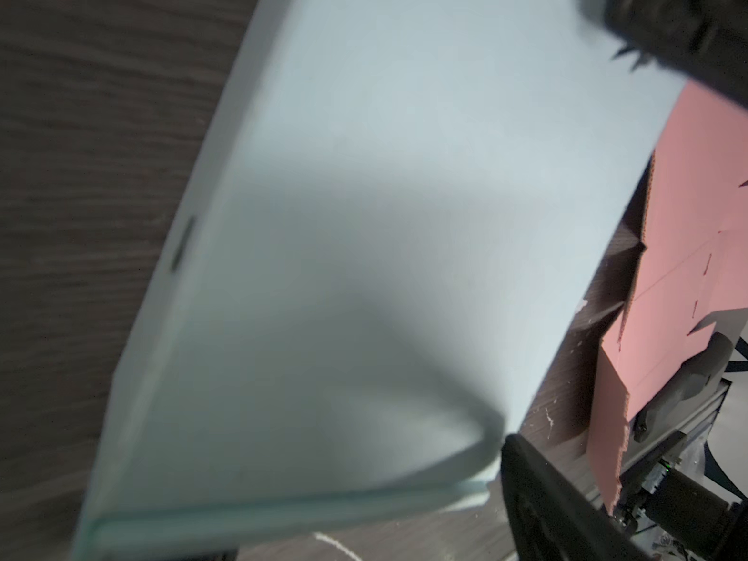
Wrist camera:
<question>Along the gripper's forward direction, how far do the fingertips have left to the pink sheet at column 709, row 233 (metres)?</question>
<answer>roughly 0.186m</answer>
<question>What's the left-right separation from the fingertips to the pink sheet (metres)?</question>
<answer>0.282m right</answer>
